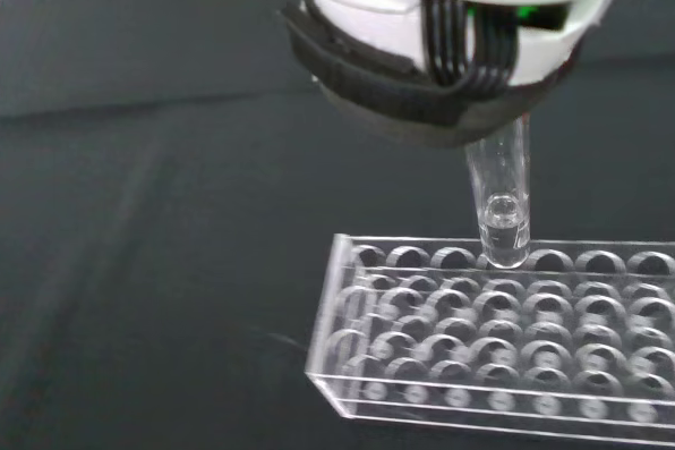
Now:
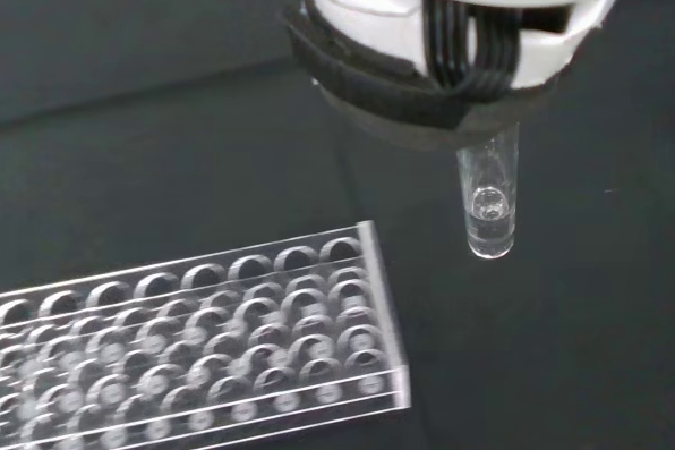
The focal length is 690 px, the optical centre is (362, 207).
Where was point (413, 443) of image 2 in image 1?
out of view
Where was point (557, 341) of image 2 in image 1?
out of view
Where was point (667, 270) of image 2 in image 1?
out of view
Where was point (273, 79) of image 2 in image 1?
out of view
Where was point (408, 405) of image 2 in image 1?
out of view
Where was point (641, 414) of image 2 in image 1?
out of view
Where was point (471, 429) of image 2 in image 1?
out of view
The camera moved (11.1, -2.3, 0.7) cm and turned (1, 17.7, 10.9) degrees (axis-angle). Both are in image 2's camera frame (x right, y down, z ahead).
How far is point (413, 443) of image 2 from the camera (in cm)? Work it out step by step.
In image 1: out of view, so can't triangulate
Estimated depth: about 37.6 cm
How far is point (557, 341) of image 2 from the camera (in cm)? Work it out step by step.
In image 1: out of view, so can't triangulate
Estimated depth: about 39.9 cm
